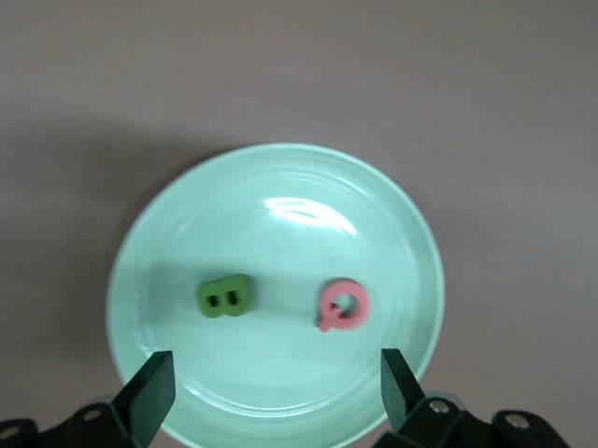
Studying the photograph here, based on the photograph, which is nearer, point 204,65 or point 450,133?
point 204,65

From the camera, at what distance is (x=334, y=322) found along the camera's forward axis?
23.5cm

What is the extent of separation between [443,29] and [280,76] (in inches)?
4.33

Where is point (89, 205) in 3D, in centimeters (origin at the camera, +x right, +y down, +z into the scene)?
(-12.1, -1.1, 20.5)

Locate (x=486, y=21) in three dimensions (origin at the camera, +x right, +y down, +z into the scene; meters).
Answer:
(0.120, -0.133, 0.233)

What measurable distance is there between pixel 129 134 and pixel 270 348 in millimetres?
155

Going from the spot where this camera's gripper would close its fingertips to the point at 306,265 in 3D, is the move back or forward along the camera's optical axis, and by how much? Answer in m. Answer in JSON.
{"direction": "forward", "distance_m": 0.065}

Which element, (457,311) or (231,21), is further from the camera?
(457,311)

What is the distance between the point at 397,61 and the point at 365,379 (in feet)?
0.68

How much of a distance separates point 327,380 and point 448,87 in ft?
0.69

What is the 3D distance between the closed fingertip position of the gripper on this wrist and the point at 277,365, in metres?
0.08

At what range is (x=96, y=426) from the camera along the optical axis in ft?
0.33

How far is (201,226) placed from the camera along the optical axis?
0.21m

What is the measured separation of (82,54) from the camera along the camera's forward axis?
0.19 metres

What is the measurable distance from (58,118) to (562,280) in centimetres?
35.5

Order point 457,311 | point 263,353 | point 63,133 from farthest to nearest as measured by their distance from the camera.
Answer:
point 457,311 → point 263,353 → point 63,133

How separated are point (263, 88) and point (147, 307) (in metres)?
0.14

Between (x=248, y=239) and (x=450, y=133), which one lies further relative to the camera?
(x=450, y=133)

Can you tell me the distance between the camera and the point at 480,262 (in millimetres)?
257

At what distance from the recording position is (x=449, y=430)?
3.71 inches

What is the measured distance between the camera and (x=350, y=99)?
0.22 m

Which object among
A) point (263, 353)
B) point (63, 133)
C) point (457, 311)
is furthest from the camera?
point (457, 311)

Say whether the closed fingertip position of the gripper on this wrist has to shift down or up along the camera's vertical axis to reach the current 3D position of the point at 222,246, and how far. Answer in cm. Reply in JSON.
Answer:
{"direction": "up", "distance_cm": 4.7}

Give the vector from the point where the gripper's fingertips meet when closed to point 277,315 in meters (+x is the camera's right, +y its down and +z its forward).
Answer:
(-0.005, -0.002, 0.066)

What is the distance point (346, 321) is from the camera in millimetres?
236

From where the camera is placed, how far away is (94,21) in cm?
19.3

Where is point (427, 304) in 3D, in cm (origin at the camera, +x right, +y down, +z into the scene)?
(8.1, 5.1, 23.2)
